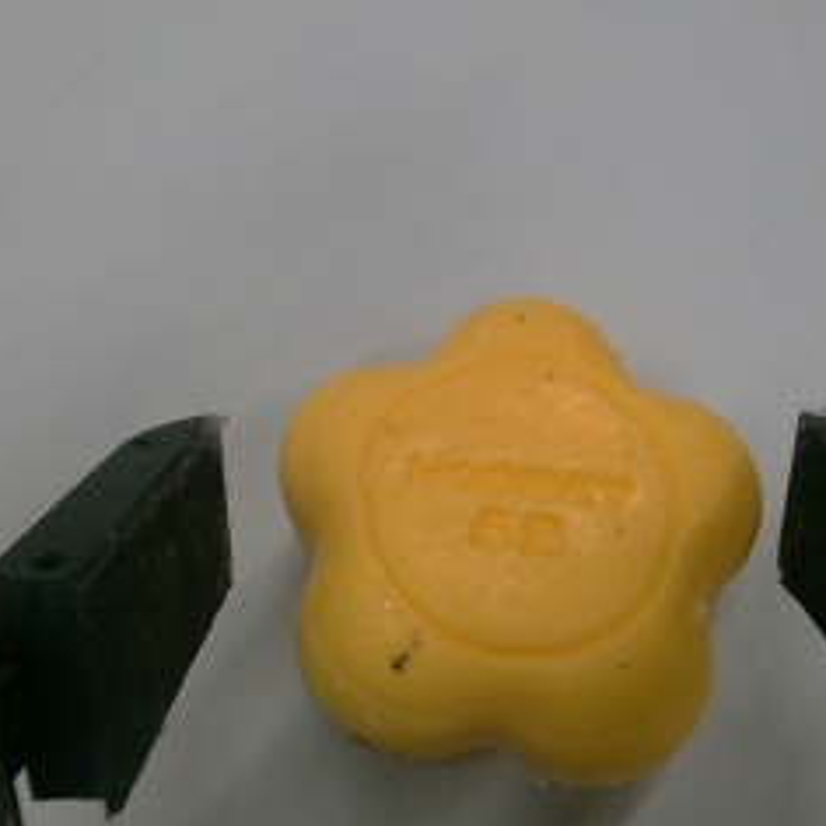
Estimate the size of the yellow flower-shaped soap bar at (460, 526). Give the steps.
Real size ≈ 5.8 cm
Edge pixels: (283, 497), (732, 572)
Size in the image = √((732 − 283)² + (572 − 497)²) = 455 px
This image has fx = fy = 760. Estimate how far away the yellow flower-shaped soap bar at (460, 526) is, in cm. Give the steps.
Distance from the camera = focal length × real size / size in the image = 760 × 5.8 / 455 = 9.7 cm
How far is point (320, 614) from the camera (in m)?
0.09
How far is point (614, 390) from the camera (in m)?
0.10
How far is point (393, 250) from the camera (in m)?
0.15
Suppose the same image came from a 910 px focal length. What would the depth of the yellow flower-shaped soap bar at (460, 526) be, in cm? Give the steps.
Distance from the camera = focal length × real size / size in the image = 910 × 5.8 / 455 = 11.6 cm
